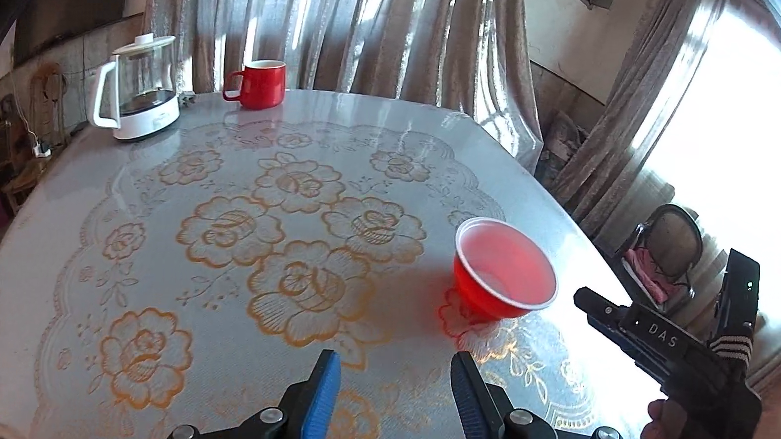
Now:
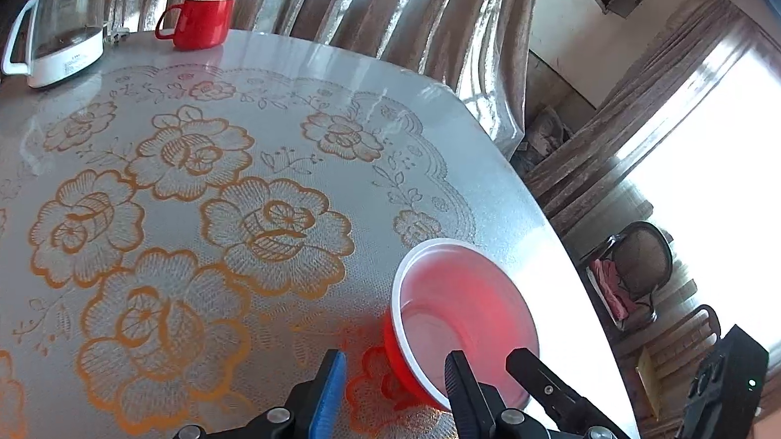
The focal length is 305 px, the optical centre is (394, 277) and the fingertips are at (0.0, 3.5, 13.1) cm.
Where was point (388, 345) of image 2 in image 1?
[461, 282]
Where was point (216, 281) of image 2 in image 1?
[345, 256]
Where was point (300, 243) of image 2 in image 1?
[392, 234]
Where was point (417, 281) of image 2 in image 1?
[470, 244]
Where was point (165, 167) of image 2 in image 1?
[284, 193]
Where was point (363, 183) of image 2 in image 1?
[422, 195]
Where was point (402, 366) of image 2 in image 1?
[477, 291]
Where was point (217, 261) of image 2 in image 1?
[343, 246]
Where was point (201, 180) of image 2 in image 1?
[314, 200]
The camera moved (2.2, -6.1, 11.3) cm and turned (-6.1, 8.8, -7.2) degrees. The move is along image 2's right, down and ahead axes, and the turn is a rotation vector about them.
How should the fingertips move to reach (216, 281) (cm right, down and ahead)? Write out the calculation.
Same point in image 1: (345, 256)
Lens distortion: too large to triangulate
Depth ≈ 16.1 cm
Right of the camera ≈ -10.7 cm
Down from the camera ≈ 0.3 cm
From the fingertips = (right, down, depth) - fingertips = (-10.7, 0.3, 16.1) - (0.0, 3.5, 13.1) = (-10.7, -3.2, 3.0) cm
Is that point where the fingertips would close? no
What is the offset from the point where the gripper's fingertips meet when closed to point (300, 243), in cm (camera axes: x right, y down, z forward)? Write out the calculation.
Same point in image 1: (392, 234)
Lens distortion: too large to triangulate
Depth ≈ 20.4 cm
Right of the camera ≈ -6.6 cm
Down from the camera ≈ -2.4 cm
From the fingertips = (right, down, depth) - fingertips = (-6.6, -2.4, 20.4) - (0.0, 3.5, 13.1) = (-6.6, -5.9, 7.3) cm
Is that point where the fingertips would close? no
